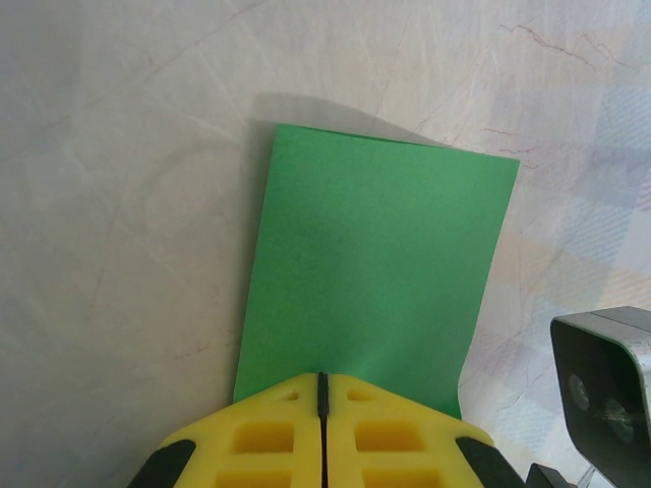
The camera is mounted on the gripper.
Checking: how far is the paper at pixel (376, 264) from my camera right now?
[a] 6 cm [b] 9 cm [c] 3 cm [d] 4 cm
[b]
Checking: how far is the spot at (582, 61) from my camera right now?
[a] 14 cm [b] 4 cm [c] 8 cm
[a]
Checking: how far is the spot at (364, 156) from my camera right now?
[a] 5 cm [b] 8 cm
[b]
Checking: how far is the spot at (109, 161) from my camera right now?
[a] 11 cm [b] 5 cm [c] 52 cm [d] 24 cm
[b]
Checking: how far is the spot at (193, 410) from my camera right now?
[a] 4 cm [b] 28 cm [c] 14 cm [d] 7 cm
[d]
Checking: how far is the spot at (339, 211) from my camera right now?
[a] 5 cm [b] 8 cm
[b]
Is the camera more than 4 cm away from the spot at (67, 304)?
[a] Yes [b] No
[a]
